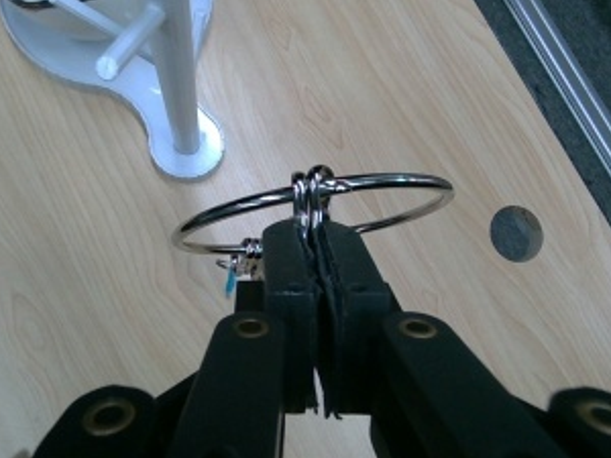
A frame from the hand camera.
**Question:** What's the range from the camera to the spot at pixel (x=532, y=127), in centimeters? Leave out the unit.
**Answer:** 41.6

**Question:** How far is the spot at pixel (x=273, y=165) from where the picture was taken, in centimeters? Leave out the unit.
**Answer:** 35.8

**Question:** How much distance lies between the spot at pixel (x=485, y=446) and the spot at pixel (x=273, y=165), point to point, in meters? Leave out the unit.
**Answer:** 0.320

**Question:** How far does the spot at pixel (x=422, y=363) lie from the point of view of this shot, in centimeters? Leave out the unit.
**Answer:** 6.5

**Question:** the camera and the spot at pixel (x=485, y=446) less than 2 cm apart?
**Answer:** no

